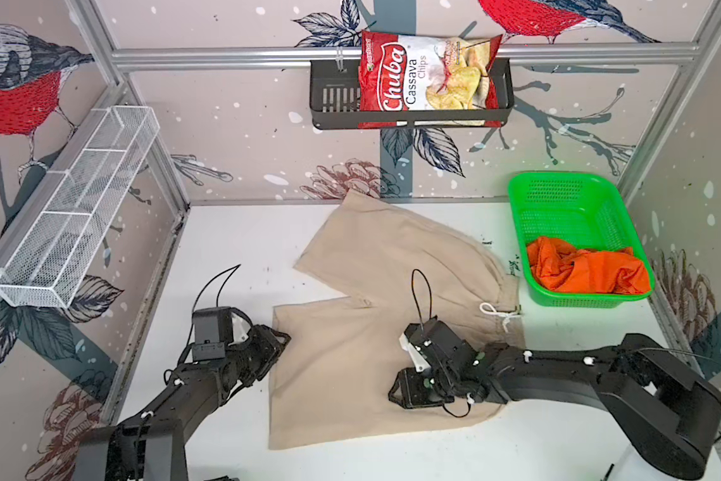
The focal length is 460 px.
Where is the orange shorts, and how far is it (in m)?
(556, 264), 0.969 m
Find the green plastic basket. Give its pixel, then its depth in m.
(582, 211), 1.194 m
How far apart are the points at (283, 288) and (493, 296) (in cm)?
47.1
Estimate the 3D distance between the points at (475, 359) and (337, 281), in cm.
44.9
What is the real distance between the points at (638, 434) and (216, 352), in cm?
57.2
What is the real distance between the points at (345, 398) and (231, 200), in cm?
66.6
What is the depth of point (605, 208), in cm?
114.4
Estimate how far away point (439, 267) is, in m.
1.07
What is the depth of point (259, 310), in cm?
103.8
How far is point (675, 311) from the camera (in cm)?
105.9
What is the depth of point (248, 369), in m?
0.78
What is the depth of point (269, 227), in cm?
119.1
